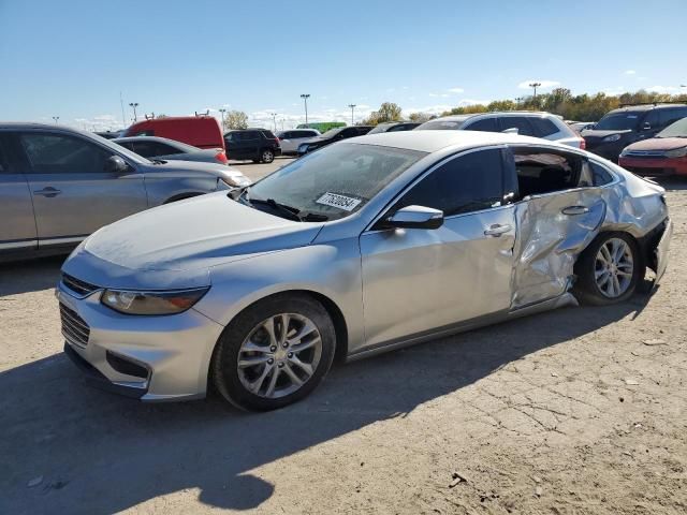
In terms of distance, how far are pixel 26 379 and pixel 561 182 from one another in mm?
4312

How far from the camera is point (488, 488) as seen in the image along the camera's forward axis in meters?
2.58

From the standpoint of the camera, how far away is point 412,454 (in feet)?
9.32

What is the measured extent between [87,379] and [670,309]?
450 cm

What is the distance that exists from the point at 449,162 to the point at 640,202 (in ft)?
6.89

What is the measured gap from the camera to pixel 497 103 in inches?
2372

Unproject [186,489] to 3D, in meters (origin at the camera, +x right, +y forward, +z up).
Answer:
(-0.73, 2.60, -1.07)

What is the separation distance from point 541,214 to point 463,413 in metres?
1.80

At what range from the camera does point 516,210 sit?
4.06 metres

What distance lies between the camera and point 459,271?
377cm

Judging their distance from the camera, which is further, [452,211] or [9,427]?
[452,211]

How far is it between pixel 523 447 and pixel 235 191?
291 cm

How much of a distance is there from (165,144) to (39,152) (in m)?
4.63

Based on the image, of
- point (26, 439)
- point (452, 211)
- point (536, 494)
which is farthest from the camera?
point (452, 211)

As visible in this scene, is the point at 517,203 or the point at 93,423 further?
the point at 517,203

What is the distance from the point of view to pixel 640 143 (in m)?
12.6

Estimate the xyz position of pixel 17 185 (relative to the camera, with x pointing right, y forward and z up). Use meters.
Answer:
(-3.41, 5.89, 0.76)

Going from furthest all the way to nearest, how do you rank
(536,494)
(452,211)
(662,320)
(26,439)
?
(662,320), (452,211), (26,439), (536,494)

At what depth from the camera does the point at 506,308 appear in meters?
4.12

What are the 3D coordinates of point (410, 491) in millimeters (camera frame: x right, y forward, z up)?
(306, 2562, -1069)

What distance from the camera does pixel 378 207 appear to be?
351cm

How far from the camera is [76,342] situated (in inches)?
126
